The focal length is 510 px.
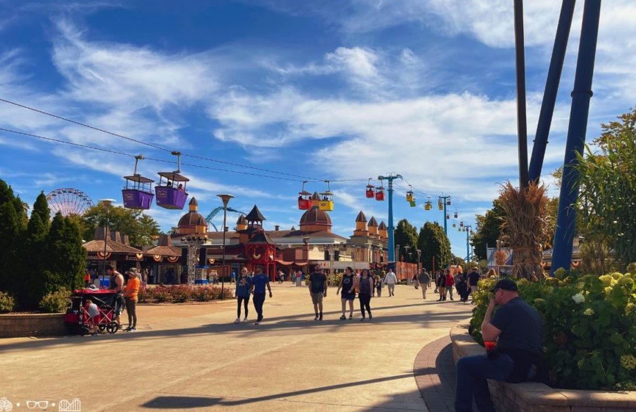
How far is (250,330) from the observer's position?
483 inches

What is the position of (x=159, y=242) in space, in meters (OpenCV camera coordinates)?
(-18.99, 4.45, 61.09)

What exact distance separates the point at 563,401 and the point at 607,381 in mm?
606

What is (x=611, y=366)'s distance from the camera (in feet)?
14.7

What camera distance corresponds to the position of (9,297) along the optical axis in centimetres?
1136

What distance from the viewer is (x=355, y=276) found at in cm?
1531

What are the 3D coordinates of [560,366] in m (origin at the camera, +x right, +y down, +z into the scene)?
(2.24, 1.48, 4.72)

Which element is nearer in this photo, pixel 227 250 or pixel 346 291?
pixel 346 291

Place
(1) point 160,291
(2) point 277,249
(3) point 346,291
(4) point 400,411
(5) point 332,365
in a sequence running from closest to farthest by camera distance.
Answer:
(4) point 400,411 → (5) point 332,365 → (3) point 346,291 → (1) point 160,291 → (2) point 277,249

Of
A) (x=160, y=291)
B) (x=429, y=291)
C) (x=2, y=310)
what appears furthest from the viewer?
(x=429, y=291)

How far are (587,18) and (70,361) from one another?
35.8 feet

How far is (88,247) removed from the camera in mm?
40857

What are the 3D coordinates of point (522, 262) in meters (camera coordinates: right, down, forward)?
(3.85, 1.07, 9.69)

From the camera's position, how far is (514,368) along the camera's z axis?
14.9 feet

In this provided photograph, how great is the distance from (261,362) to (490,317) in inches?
160

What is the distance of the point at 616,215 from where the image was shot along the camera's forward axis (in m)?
7.71

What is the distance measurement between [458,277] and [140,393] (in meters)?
20.7

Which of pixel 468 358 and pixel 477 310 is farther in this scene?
pixel 477 310

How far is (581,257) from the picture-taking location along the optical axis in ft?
42.4

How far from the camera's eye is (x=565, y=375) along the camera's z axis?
459cm

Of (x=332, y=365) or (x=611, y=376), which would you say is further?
(x=332, y=365)

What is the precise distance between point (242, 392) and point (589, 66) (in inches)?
330

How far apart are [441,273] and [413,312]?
7.62 metres
